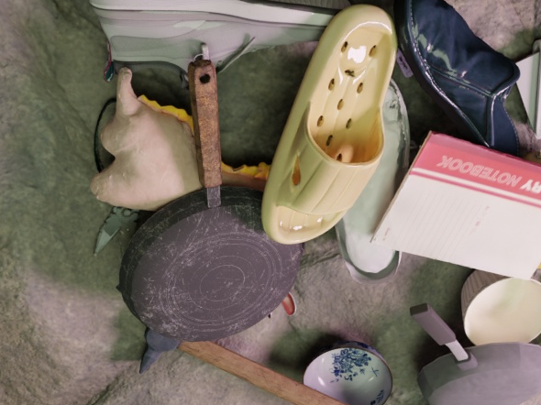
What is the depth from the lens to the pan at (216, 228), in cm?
86.3
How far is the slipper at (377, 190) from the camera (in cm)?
93.4
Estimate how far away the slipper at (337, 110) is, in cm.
82.4
